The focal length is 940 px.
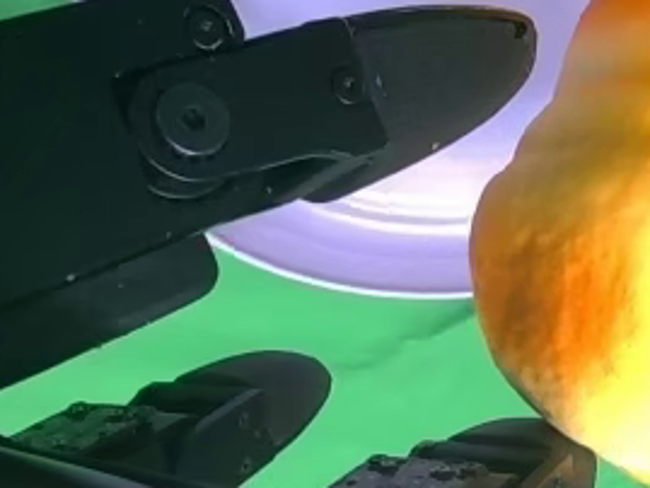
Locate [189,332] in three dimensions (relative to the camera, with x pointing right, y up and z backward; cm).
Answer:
(-4.8, -3.2, -34.0)

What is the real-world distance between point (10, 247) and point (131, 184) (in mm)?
12

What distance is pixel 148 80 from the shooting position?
0.084 meters

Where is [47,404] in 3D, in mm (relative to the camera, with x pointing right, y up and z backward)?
(-108, -63, -372)

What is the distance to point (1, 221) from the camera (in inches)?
3.05

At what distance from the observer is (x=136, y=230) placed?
84 millimetres

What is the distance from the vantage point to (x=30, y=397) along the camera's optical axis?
0.367m

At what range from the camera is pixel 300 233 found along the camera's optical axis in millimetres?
286

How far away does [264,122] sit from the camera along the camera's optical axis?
0.089 metres

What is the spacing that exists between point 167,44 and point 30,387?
0.298 metres

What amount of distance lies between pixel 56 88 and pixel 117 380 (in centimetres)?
29.7

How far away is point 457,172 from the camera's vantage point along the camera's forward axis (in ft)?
0.898

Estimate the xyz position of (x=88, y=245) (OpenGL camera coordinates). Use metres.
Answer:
(-0.020, 0.000, -0.082)

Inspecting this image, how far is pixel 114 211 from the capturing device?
83 mm

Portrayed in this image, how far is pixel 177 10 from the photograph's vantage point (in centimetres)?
8.8
